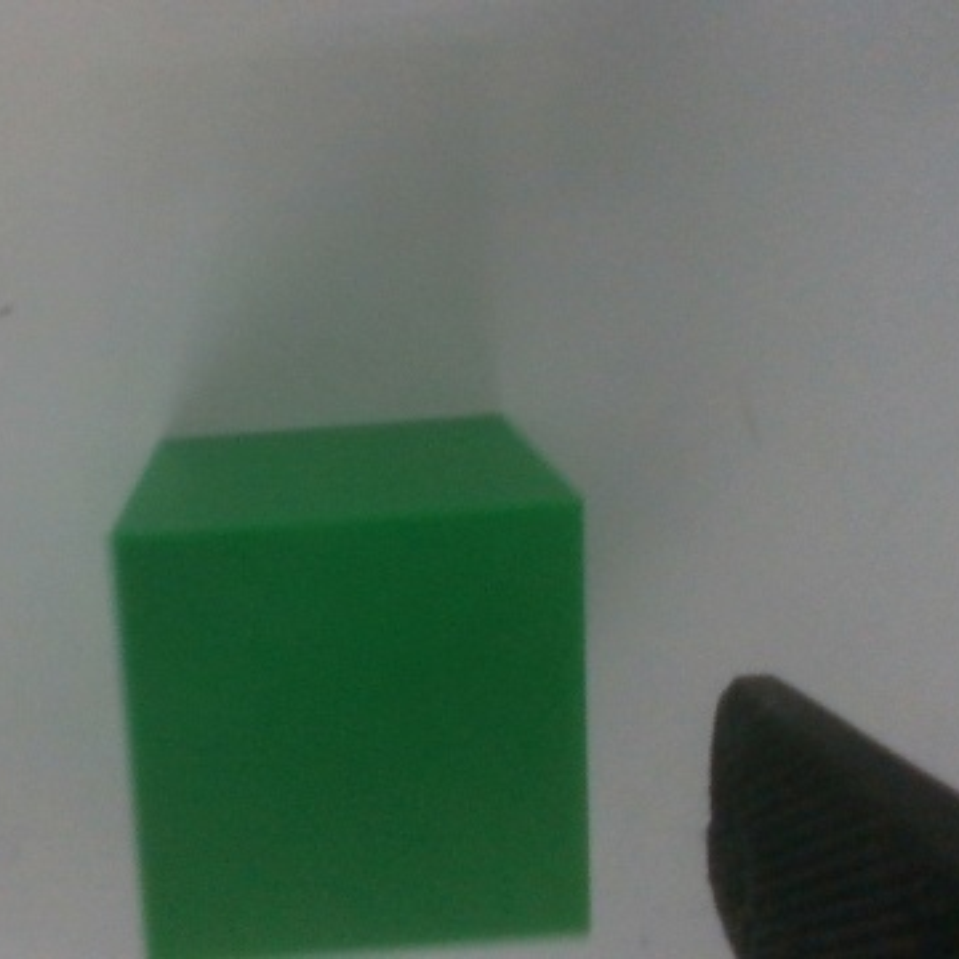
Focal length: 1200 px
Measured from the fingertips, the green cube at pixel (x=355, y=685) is 1.3 cm away.
